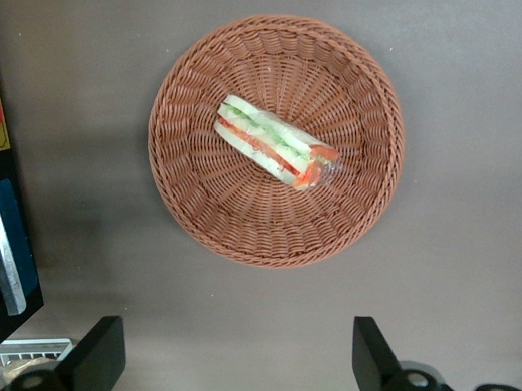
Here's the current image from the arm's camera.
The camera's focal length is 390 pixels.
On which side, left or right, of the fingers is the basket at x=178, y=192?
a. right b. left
b

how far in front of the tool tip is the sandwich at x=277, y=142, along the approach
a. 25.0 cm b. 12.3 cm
a

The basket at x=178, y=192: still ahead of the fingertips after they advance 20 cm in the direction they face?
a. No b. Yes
b

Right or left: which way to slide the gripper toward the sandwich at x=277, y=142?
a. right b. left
a

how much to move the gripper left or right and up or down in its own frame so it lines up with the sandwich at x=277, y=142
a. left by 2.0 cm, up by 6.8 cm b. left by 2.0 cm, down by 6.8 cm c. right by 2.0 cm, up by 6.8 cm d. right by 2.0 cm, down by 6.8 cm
c

